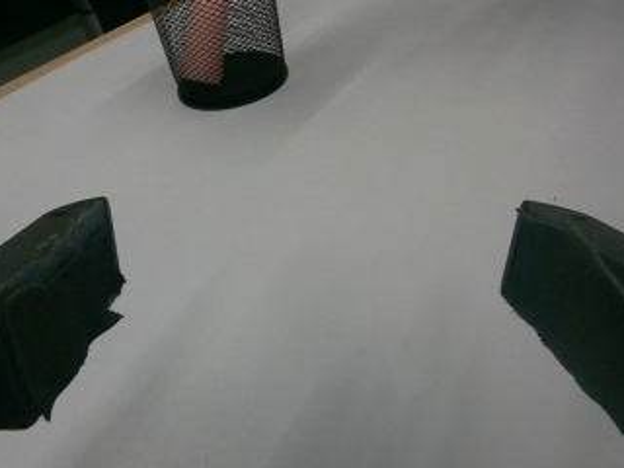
Question: I'd like the distance from the camera to the cup at column 223, row 49.
Answer: 26.6 cm or so.

Question: I'd like the distance from the camera to the surface at column 375, row 449.
Answer: 12.5 cm or so.

Question: I'd like the distance from the camera to the surface at column 418, row 348.
Answer: 14.7 cm or so.

Question: I'd like the distance from the camera to the surface at column 472, row 108.
Answer: 25.2 cm or so.

Question: I'd like the distance from the camera to the surface at column 281, row 80.
Answer: 30.1 cm or so.

Question: I'd like the distance from the camera to the surface at column 605, row 108.
Answer: 23.7 cm or so.

Question: Tell me which of the surface at column 355, row 252 and the surface at column 424, row 57 sits nearer to the lens.
Answer: Going with the surface at column 355, row 252.

